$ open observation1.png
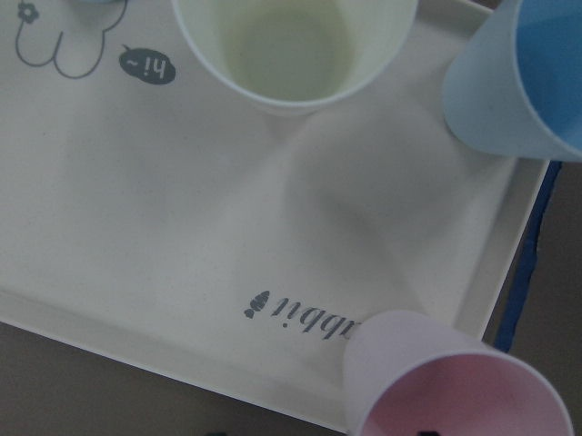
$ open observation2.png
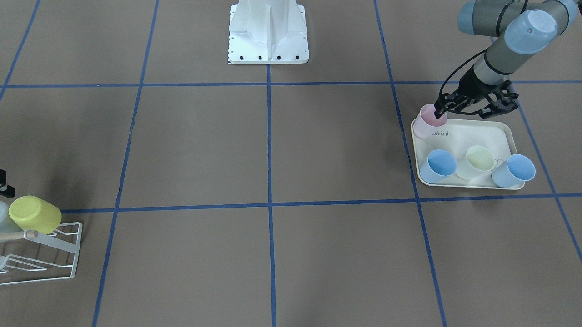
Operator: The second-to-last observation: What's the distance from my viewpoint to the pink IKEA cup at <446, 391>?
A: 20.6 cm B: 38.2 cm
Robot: A: 20.6 cm
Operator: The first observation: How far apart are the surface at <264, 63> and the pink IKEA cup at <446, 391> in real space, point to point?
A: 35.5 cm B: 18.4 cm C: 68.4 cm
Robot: B: 18.4 cm
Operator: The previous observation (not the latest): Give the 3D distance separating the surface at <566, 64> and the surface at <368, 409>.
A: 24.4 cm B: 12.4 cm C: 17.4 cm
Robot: C: 17.4 cm
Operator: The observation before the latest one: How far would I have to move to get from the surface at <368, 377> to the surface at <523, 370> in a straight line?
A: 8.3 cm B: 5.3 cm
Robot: B: 5.3 cm
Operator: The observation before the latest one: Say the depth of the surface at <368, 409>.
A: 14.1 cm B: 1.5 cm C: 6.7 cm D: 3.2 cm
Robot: A: 14.1 cm
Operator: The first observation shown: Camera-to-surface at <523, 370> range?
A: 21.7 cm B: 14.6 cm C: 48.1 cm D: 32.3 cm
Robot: B: 14.6 cm
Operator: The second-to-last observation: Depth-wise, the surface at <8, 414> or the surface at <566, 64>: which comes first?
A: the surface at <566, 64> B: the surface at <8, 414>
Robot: A: the surface at <566, 64>
